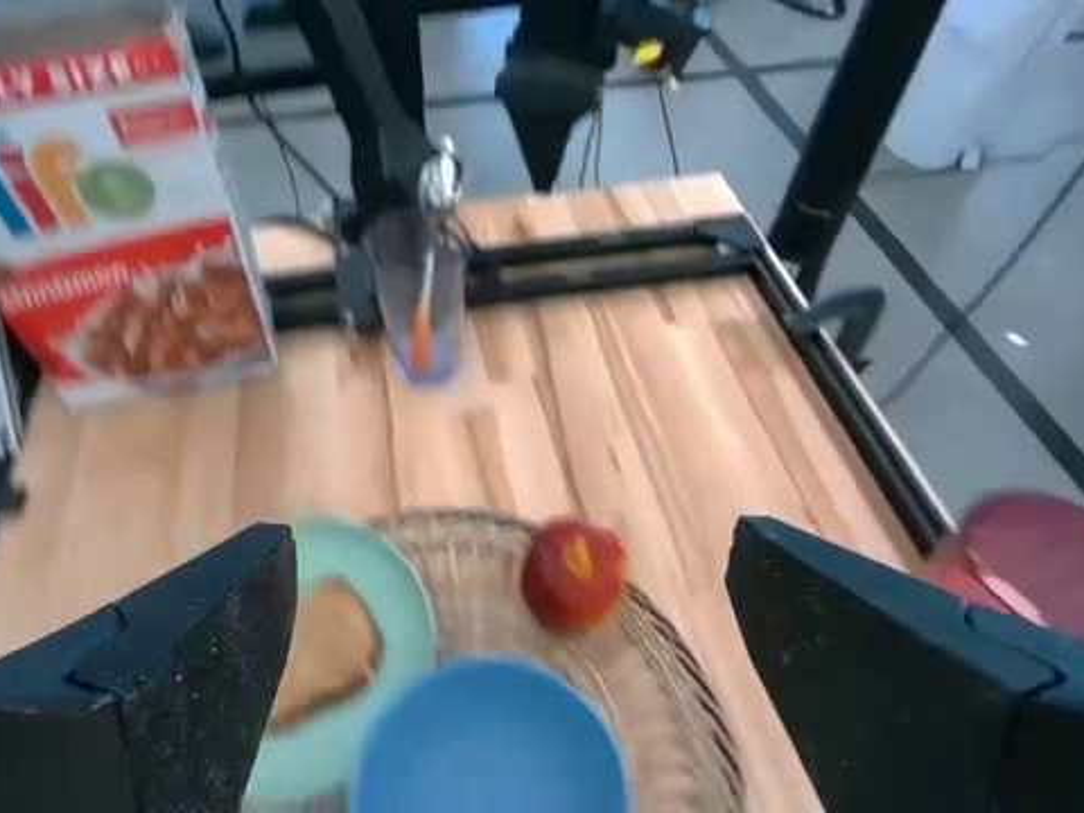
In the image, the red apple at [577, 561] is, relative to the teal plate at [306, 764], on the right.
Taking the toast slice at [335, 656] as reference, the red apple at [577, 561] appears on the right side in the photo.
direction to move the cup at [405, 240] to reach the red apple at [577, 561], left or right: right
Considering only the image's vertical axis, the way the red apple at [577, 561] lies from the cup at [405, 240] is down.
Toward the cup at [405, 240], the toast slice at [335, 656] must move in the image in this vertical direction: up.
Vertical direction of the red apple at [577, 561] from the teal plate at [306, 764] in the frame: up
